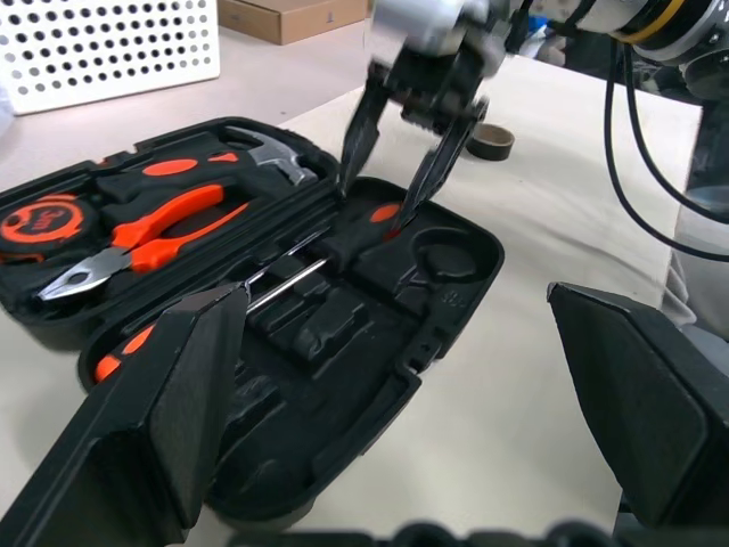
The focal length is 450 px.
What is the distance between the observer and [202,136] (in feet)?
1.23

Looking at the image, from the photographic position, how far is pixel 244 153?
0.35 m

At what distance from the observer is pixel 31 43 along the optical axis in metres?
0.40

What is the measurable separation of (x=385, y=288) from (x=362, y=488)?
112 mm

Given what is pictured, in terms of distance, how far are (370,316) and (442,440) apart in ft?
0.26

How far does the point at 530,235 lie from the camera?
348 millimetres

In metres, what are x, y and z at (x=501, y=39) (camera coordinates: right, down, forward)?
(0.078, -0.135, 0.255)

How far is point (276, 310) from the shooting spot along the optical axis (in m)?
0.25

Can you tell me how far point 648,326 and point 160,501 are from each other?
8.1cm

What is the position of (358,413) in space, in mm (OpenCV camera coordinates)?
(-3, 66, 214)

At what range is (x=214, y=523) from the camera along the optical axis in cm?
17.8

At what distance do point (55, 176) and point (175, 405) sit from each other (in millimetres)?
307

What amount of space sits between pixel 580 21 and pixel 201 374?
303 millimetres

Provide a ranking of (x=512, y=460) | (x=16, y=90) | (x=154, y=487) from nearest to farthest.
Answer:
1. (x=154, y=487)
2. (x=512, y=460)
3. (x=16, y=90)

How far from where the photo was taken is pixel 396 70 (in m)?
0.27

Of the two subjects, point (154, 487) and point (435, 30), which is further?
point (435, 30)

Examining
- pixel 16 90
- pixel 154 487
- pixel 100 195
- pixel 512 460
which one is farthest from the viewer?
pixel 16 90

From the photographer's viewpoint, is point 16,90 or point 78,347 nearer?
point 78,347

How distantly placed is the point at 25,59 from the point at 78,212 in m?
0.24

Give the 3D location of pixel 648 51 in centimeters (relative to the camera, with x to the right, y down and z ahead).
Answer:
(19.6, -15.4, 30.7)

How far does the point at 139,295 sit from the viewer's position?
230mm

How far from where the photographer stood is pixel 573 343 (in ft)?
0.31

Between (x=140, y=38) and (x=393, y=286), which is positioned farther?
(x=140, y=38)
